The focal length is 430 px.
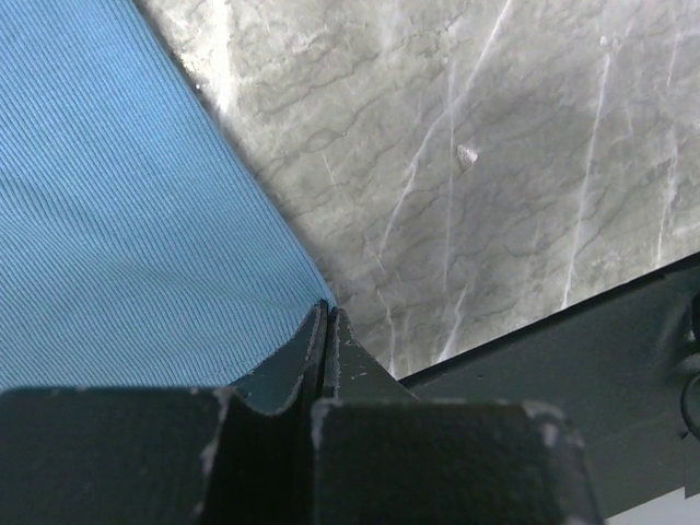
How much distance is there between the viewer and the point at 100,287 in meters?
0.147

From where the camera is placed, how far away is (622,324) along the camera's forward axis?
17.6cm

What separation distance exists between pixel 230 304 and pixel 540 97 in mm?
130

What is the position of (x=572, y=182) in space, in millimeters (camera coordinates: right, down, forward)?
(82, -30, 155)

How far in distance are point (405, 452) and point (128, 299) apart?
144mm

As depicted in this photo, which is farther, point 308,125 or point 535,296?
point 535,296

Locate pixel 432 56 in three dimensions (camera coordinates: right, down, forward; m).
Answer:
(0.027, -0.067, 0.136)

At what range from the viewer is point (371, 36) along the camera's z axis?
0.132m

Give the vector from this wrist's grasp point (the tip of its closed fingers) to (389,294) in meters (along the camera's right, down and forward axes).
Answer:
(0.021, -0.007, 0.011)

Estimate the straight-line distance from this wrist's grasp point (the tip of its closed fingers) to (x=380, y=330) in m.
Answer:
0.025

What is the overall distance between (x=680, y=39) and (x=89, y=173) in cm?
20.0

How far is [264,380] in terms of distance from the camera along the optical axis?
0.274 ft

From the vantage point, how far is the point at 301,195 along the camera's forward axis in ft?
0.475

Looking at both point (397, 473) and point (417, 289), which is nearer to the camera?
point (397, 473)

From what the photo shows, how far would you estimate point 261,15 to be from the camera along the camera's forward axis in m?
0.127

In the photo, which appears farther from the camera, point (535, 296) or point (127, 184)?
point (535, 296)

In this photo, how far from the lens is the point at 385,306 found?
0.531 ft

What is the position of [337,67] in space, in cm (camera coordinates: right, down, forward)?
(-0.3, -6.2, 13.4)

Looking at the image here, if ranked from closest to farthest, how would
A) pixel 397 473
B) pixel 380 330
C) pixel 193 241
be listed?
pixel 397 473, pixel 193 241, pixel 380 330

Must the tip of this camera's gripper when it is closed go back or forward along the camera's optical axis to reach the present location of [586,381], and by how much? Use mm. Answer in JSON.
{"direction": "forward", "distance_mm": 33}

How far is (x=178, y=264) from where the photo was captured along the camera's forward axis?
147 mm

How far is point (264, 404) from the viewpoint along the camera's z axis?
0.228 feet

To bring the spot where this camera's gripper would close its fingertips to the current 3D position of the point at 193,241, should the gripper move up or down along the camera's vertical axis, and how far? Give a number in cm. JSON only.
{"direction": "up", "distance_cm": 2.6}

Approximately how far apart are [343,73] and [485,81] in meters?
0.047

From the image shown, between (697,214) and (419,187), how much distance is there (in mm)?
113

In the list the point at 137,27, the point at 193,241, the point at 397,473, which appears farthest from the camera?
the point at 193,241
